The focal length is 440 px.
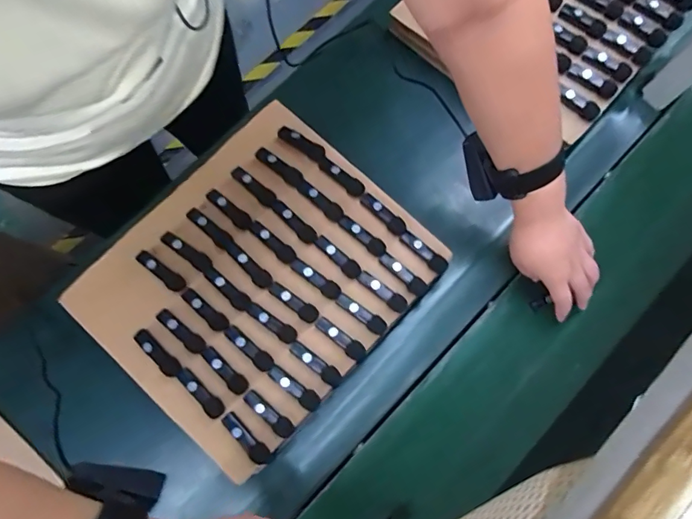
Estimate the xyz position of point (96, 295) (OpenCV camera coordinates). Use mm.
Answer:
(-279, 42, 514)

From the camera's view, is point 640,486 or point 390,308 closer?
point 640,486

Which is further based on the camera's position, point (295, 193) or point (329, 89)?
point (329, 89)

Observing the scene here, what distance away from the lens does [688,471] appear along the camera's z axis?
9.0cm

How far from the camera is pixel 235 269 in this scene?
51.6 centimetres

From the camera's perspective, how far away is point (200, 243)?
0.526 m

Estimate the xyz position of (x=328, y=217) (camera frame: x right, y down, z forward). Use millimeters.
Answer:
(-20, -49, 525)

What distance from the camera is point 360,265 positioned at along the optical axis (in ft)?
1.661

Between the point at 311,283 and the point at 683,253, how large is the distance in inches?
21.56

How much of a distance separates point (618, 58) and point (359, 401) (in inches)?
21.72

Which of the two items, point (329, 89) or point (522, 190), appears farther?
point (329, 89)

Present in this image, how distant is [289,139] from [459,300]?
29.7cm

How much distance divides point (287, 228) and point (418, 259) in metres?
0.158

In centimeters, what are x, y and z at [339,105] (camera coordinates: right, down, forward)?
(-0.7, -21.8, 64.4)

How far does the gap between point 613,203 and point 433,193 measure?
1.071 feet

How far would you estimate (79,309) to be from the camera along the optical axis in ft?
1.690

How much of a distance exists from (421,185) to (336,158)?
13.9 centimetres

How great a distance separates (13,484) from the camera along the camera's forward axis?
11.78 inches

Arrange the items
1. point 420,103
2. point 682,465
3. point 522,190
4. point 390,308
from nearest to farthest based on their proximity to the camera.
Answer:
1. point 682,465
2. point 522,190
3. point 390,308
4. point 420,103

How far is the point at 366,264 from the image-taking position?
507 mm

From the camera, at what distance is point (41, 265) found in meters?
0.934

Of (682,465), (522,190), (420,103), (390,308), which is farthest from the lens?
(420,103)

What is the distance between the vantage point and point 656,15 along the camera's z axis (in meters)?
0.572
